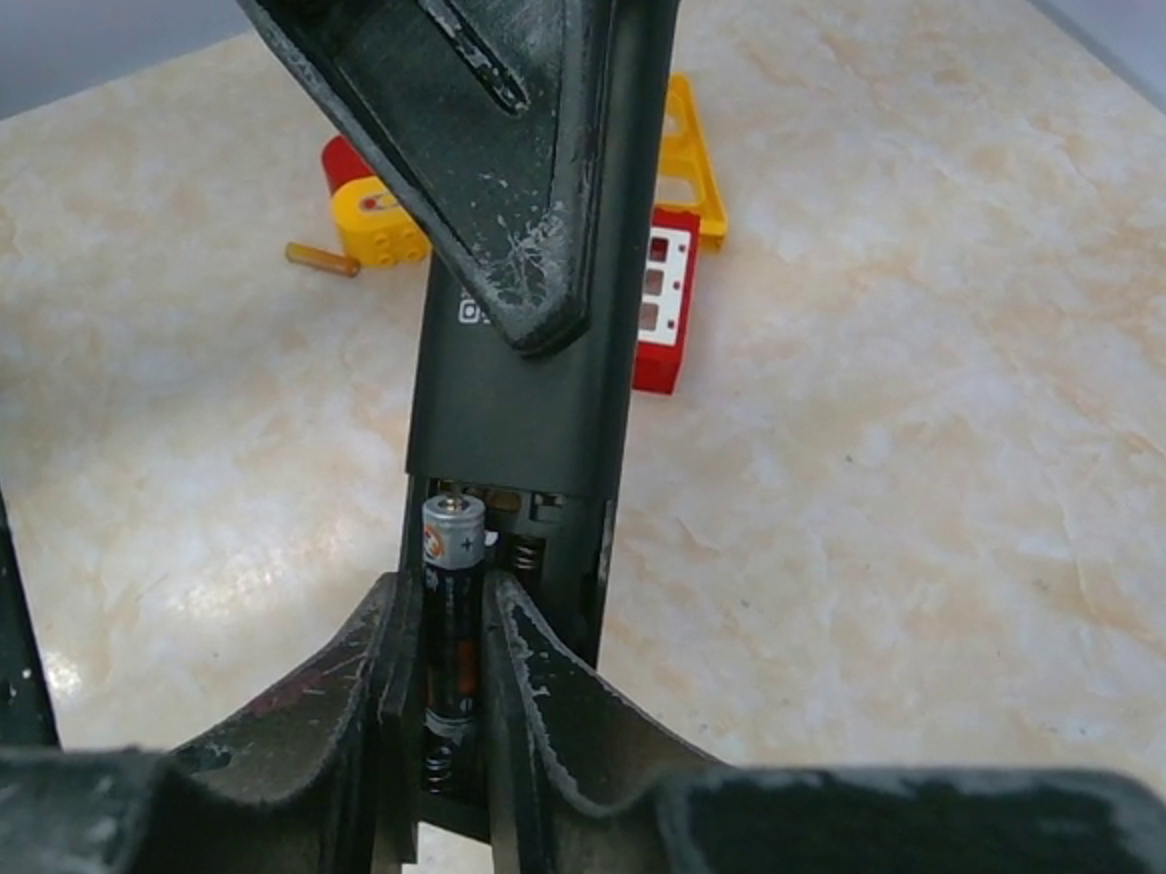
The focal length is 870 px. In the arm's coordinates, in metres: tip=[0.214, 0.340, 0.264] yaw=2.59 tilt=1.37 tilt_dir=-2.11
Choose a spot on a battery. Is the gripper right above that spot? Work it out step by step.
Battery: pixel (451, 513)
Spot straight below the gripper: (449, 593)
Offset right in the picture: about 0.002 m
Offset up in the picture: about 0.007 m
Picture right, in the arm's axes = (cos(yaw), sin(yaw)) = (cos(2.59), sin(2.59)) = (-0.852, 0.524)
Picture up, in the arm's axes = (-sin(yaw), cos(yaw)) = (-0.524, -0.852)
Move = offset right * picture right + offset up * picture up = 0.002 * (-0.852, 0.524) + 0.007 * (-0.524, -0.852) = (-0.005, -0.005) m
Goal = tip + move = (0.214, 0.340) + (-0.005, -0.005) = (0.209, 0.335) m
Length of the move = sqrt((-0.005)^2 + (-0.005)^2) = 0.007 m
Lined up (within 0.02 m)? 0.007 < 0.02, so yes
